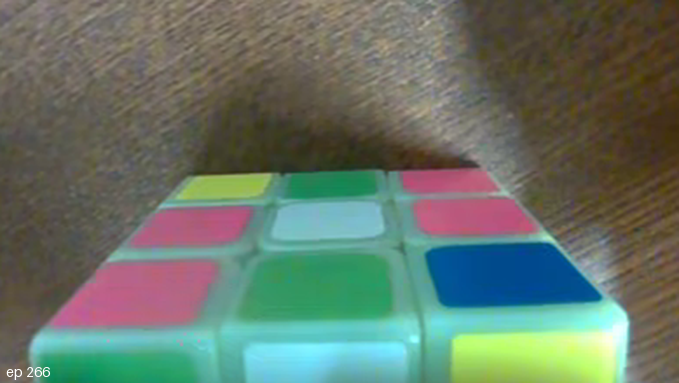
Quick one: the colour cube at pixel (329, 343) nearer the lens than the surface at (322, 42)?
Yep.
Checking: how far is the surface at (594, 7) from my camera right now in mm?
98 mm.
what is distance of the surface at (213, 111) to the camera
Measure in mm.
104 mm.
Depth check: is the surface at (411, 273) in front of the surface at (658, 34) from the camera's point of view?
Yep.
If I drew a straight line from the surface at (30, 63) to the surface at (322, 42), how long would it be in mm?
55 mm.
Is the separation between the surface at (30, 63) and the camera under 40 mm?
Nope.
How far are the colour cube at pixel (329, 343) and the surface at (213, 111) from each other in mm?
62 mm.
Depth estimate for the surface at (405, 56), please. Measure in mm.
101 mm.
